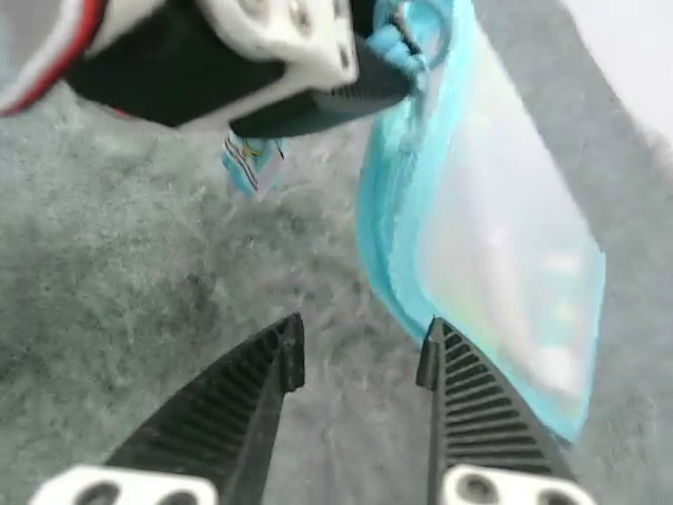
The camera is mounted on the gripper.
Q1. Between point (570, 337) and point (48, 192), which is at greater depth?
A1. In this photo, of point (570, 337) and point (48, 192), the more distant one is point (570, 337).

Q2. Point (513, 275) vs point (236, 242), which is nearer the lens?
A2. Of the two, point (513, 275) and point (236, 242), the one nearest the camera is point (236, 242).

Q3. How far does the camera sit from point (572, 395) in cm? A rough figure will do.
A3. The z-distance from the camera to point (572, 395) is 28cm.

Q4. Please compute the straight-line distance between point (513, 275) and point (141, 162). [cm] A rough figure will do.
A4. As the crow flies, point (513, 275) to point (141, 162) is 22cm.

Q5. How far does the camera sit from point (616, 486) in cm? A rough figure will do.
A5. Measured from the camera, point (616, 486) is 27cm away.

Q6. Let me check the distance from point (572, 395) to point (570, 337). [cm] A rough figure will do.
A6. The distance separating point (572, 395) and point (570, 337) is roughly 4cm.

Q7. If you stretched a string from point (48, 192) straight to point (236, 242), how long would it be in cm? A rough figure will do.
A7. The real-world distance between point (48, 192) and point (236, 242) is approximately 8cm.

